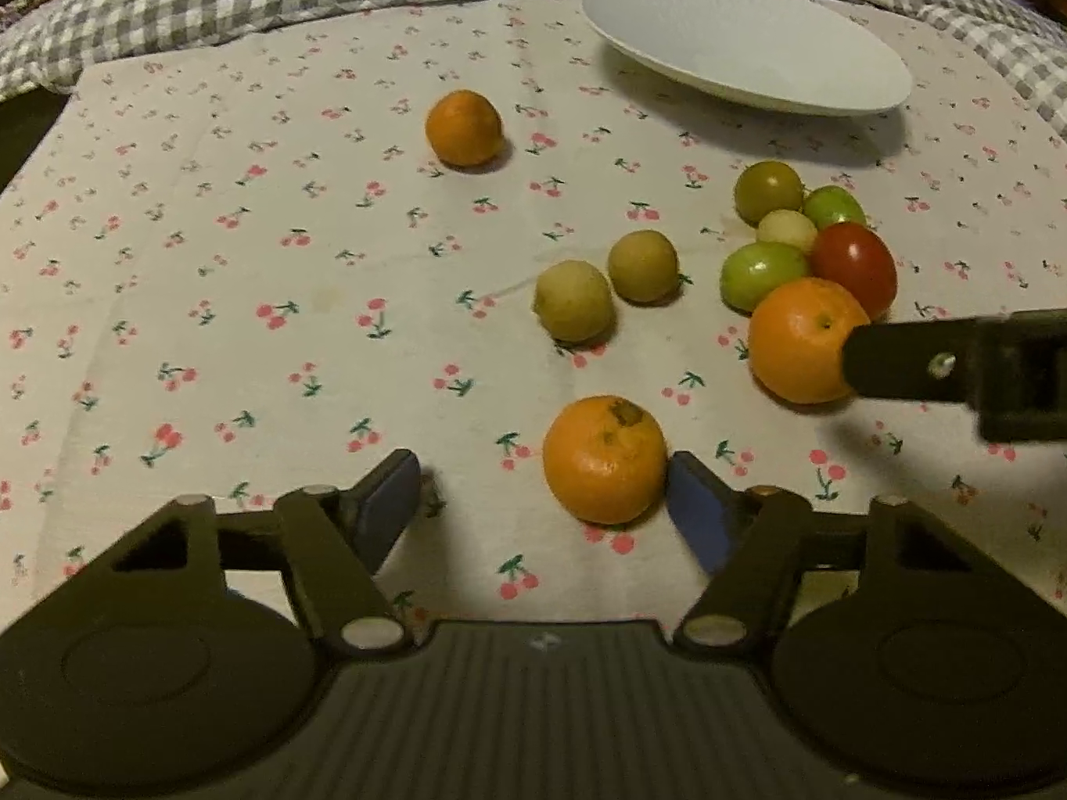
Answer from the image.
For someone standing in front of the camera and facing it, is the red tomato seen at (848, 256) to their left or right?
left
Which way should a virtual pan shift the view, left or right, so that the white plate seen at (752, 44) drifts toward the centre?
right
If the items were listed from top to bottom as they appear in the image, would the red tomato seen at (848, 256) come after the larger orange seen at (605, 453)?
no
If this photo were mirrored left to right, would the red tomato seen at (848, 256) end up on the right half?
no
